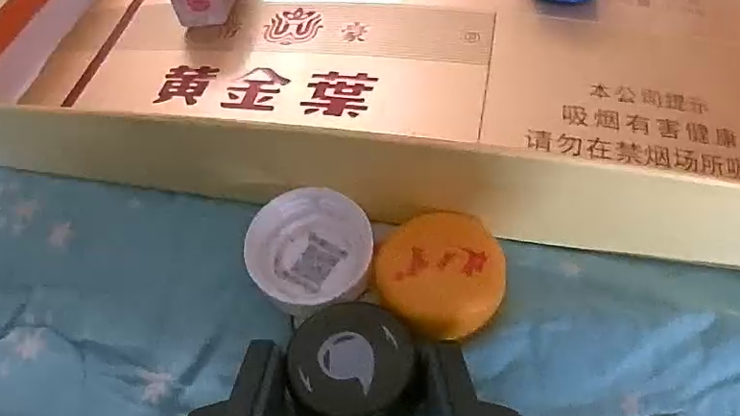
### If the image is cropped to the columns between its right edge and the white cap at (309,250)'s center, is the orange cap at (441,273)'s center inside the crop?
yes

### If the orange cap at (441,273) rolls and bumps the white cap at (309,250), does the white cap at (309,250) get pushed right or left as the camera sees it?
left

